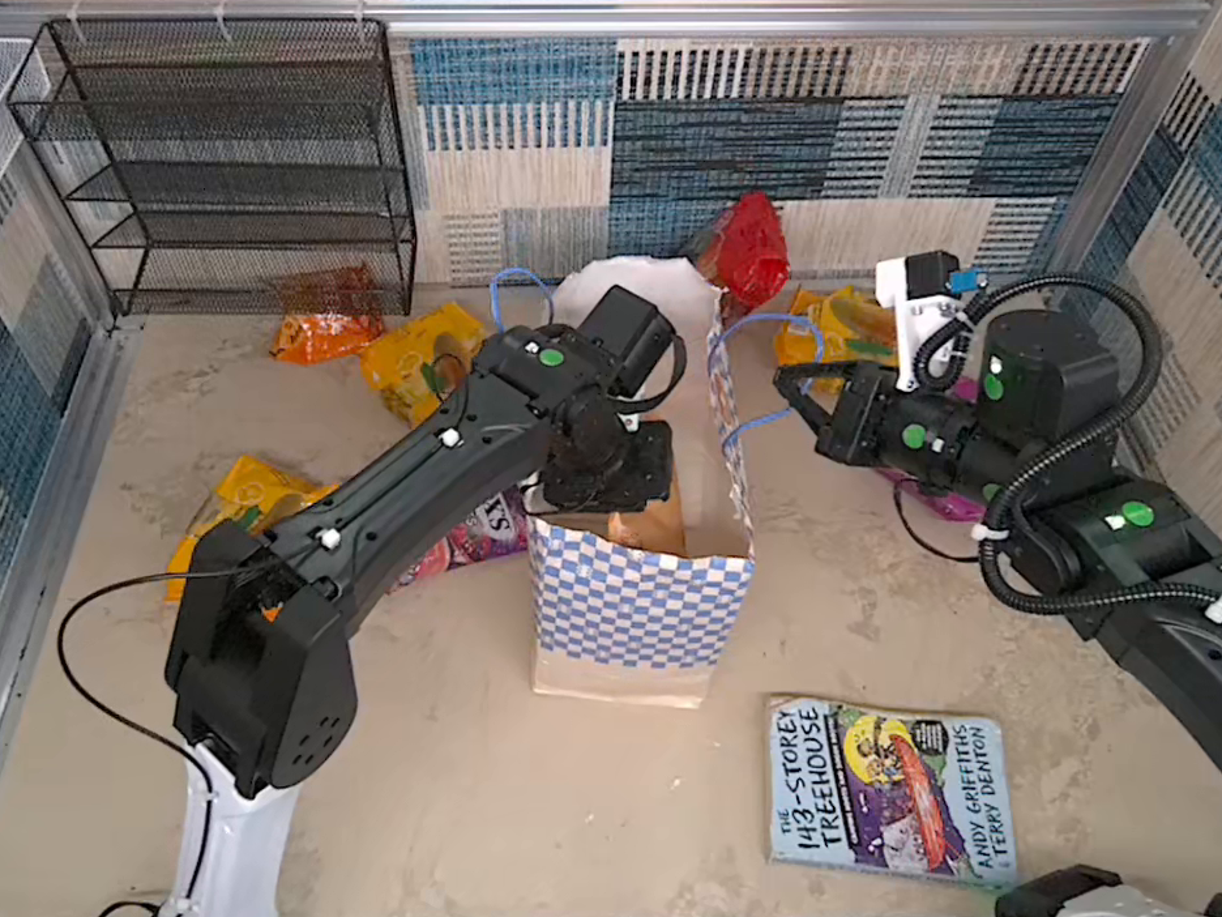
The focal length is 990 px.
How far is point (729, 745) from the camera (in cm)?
87.7
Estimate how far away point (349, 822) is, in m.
0.841
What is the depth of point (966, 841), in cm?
80.6
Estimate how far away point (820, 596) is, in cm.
97.7
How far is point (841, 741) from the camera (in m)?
0.853
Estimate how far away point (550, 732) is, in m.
0.887
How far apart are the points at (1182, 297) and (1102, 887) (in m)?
0.649
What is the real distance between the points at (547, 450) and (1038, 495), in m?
0.285
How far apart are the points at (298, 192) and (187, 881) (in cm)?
77.2
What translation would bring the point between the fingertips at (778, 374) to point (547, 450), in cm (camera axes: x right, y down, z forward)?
-17.2, 4.9, -10.5
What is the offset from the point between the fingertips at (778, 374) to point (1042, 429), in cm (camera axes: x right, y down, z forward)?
10.3, 3.3, -18.3
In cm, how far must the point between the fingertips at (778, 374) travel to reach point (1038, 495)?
22.0
